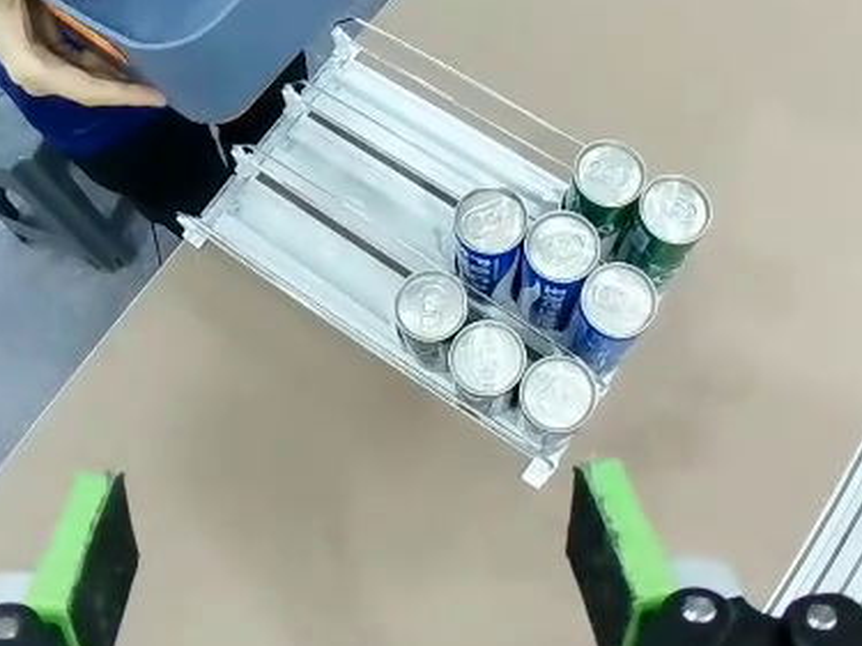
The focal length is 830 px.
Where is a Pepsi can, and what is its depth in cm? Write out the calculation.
Position in the image: (490, 224)
Edges: (456, 242), (522, 242)
Span in pixels = 522 − 456 = 66 px
Real span ≈ 4.6 cm
Distance = focal length × real span / span in pixels = 830 × 4.6 / 66 = 57.8 cm
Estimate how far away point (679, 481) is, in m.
0.61
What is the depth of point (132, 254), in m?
1.72
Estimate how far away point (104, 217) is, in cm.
162.9
